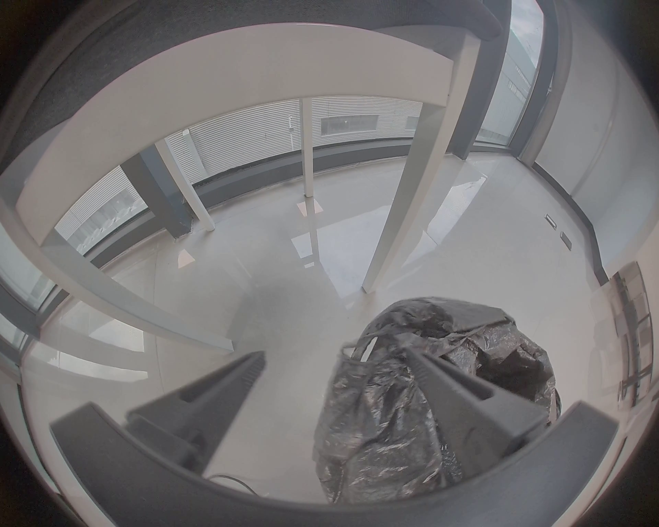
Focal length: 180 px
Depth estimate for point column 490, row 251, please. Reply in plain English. 47.2cm, roughly.
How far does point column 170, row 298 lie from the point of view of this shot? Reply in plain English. That's 36.4cm.
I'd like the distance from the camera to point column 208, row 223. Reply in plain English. I'd estimate 46.4cm.
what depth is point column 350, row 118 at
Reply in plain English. 58.1cm.
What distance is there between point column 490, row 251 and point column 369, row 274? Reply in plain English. Estimated: 48.9cm.
